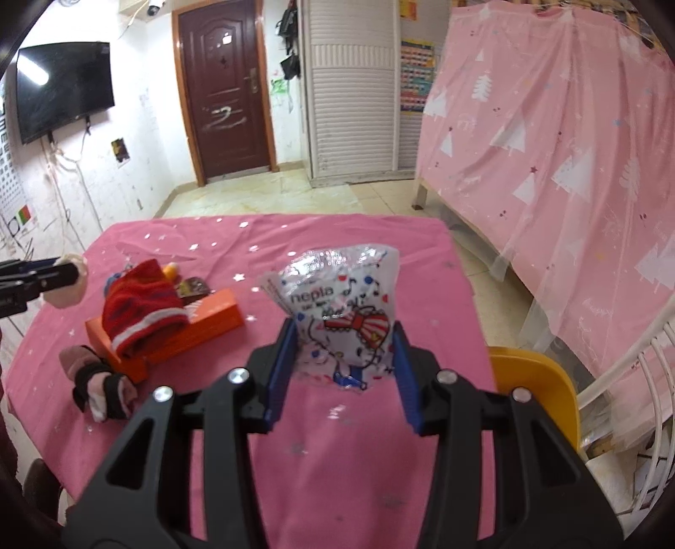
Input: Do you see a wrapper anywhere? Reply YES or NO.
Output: YES
